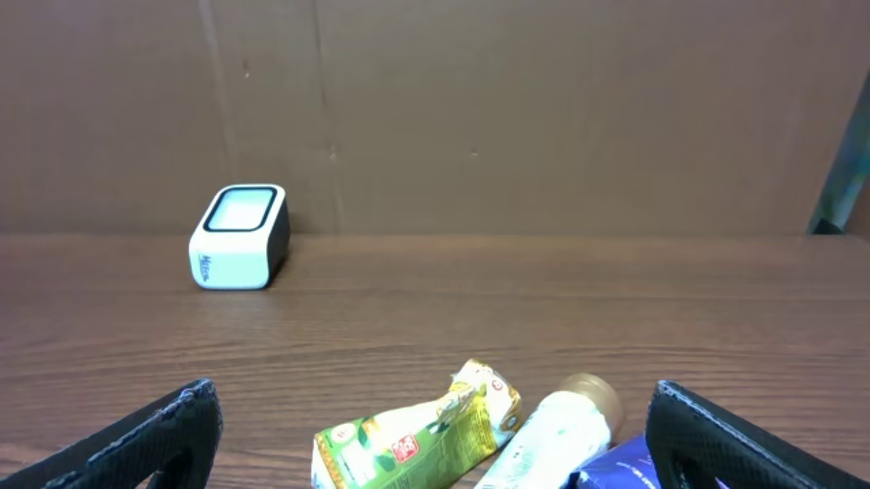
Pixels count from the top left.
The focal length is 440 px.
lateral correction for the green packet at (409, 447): left
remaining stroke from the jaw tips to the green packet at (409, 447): 4.2 inches
